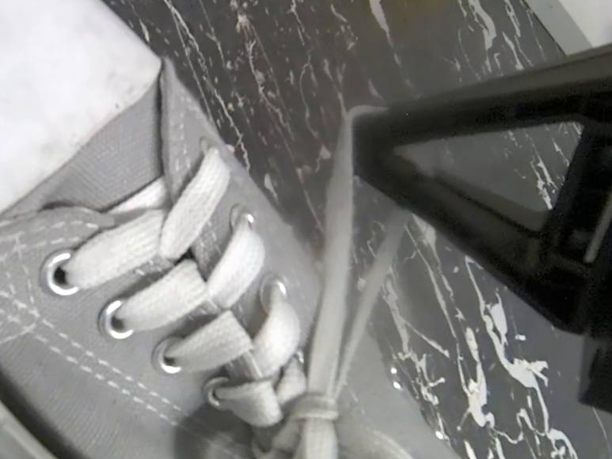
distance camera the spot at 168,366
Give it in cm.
It's roughly 11.4 cm from the lens.
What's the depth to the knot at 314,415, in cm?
Its depth is about 12.9 cm.
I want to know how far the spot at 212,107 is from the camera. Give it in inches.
It's about 7.3 in away.
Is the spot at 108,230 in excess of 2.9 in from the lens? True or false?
True.
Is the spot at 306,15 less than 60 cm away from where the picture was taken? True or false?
True.
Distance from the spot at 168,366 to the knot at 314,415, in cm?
I get 3.7 cm.
